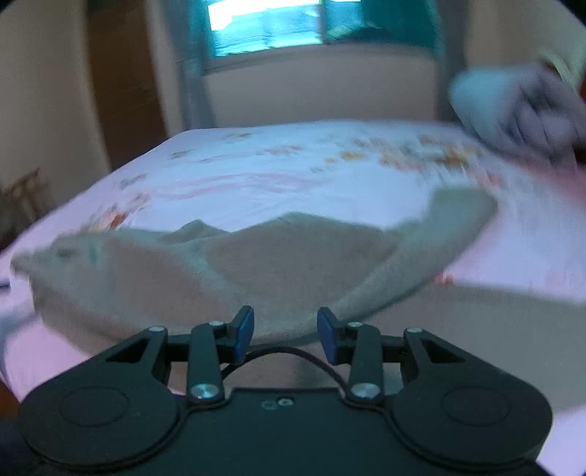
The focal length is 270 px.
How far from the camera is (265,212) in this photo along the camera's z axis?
0.442 m

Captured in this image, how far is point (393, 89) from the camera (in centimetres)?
136.1

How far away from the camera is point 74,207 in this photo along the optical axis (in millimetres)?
641

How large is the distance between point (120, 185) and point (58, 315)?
0.595 m

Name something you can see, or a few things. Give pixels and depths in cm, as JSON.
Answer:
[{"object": "pants", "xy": [256, 271], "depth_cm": 29.6}]

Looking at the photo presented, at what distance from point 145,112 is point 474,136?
2.168 meters

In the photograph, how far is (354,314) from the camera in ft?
0.754

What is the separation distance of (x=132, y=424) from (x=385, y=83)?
1.799 meters

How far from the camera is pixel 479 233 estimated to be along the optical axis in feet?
1.082

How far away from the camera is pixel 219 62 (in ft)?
4.842

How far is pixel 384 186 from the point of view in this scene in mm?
477

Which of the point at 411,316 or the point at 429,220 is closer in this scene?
the point at 411,316

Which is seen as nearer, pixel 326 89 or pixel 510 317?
pixel 510 317

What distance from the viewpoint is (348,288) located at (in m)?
0.272

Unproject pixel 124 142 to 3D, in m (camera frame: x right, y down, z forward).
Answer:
(-1.417, -0.934, 1.909)

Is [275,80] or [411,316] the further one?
[275,80]

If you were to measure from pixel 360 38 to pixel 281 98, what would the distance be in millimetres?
685

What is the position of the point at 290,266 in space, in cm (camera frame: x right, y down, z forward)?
(0.3, 1.6, 29.8)
